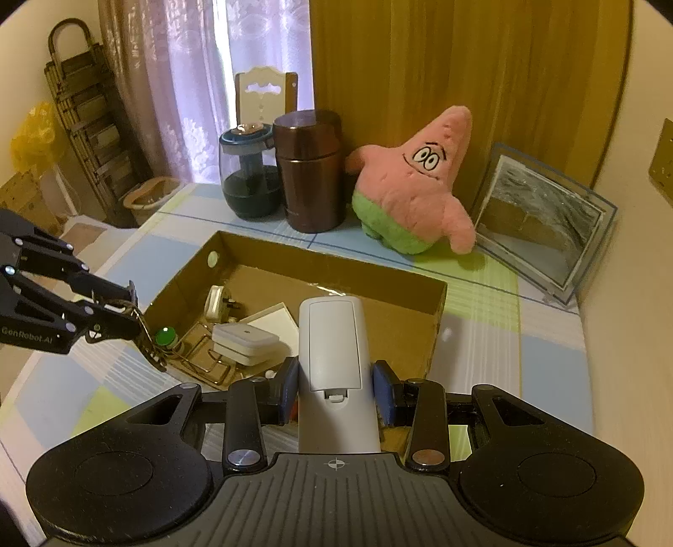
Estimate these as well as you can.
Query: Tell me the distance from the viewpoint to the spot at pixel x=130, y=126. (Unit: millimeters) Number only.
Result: 1617
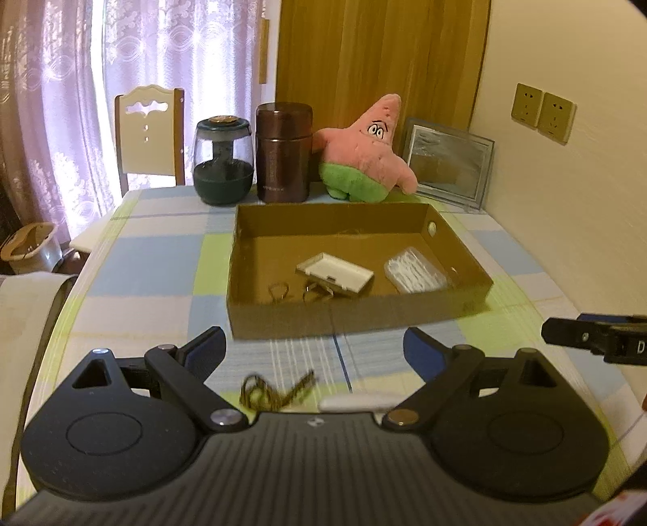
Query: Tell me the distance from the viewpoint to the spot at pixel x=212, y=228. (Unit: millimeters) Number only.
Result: 513
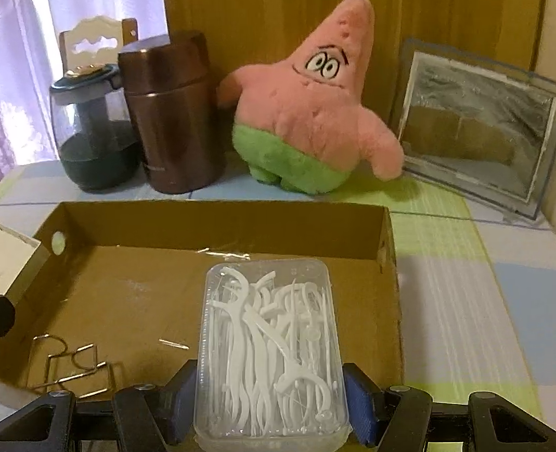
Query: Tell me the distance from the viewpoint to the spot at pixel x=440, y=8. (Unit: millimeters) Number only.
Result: 413
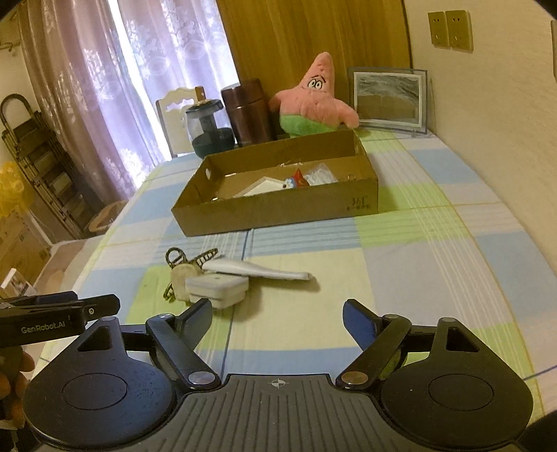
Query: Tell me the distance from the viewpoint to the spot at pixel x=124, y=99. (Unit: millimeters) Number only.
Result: 1347
